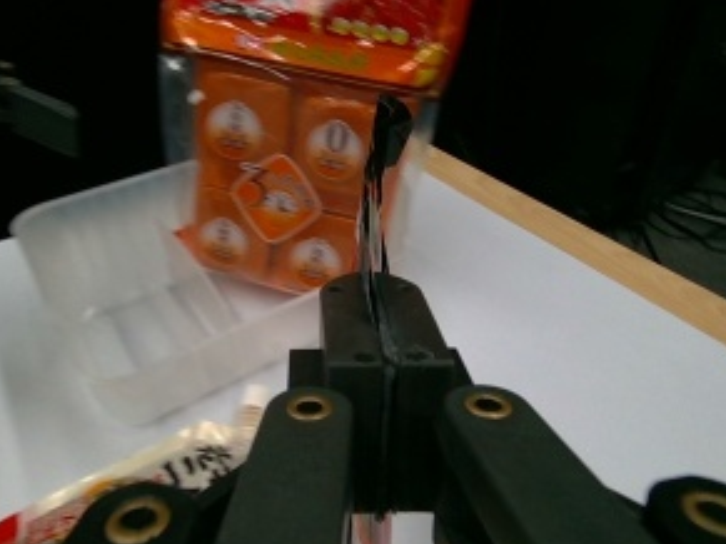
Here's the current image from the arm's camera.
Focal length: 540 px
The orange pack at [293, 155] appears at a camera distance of 350 mm.
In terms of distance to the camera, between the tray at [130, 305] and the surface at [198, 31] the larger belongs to the tray at [130, 305].
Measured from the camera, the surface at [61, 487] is 279 mm away.
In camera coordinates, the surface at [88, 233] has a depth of 363 mm.
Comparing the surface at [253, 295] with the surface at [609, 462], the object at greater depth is the surface at [253, 295].
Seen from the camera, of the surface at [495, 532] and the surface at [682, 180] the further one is the surface at [682, 180].
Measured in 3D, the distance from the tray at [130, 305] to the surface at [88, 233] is 64 mm.
